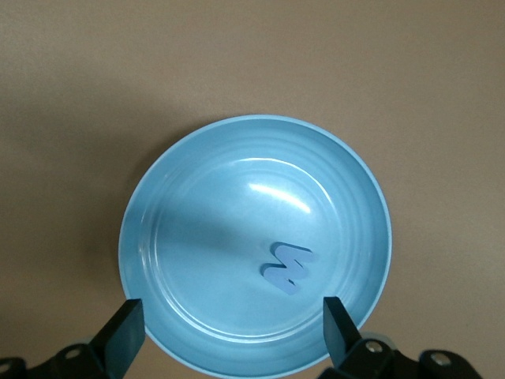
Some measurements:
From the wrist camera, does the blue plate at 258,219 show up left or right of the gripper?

right

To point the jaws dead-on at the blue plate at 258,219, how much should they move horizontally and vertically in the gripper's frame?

right: 1.5 centimetres; up: 3.0 centimetres

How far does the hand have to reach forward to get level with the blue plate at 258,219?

7.3 centimetres

